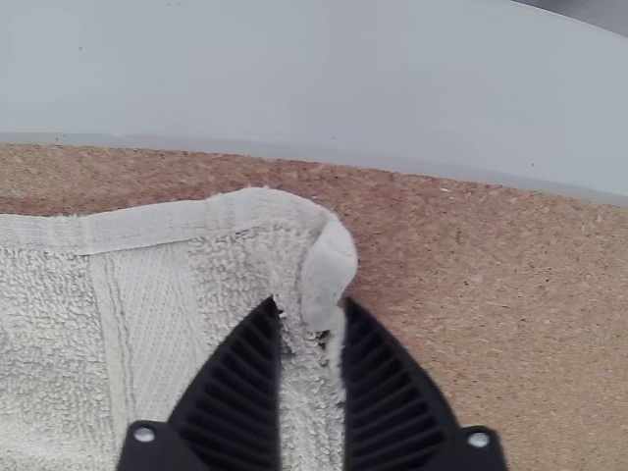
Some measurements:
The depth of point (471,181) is 12.6 cm.
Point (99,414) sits 12.4 cm from the camera.
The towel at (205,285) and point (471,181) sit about 6.8 cm from each other.
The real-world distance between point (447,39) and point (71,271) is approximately 11.2 cm.
